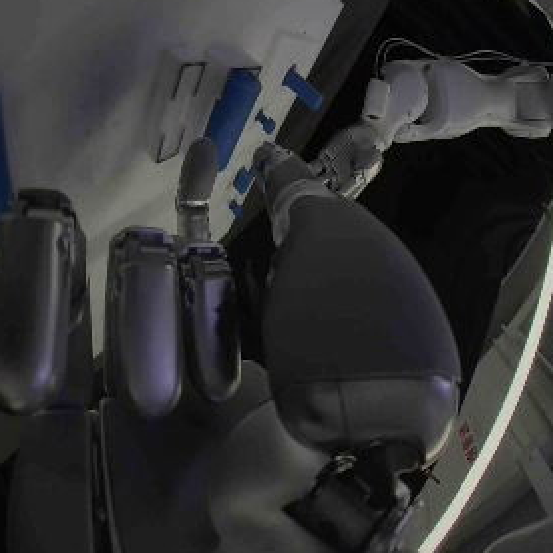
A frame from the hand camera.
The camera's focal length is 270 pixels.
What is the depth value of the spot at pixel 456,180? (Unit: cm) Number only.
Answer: 102.8
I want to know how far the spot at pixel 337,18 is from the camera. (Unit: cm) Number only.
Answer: 28.4
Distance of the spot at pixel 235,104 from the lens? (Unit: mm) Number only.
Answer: 146
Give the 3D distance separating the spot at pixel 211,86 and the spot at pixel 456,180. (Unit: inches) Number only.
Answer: 49.3
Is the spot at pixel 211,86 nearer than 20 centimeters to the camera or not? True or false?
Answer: true
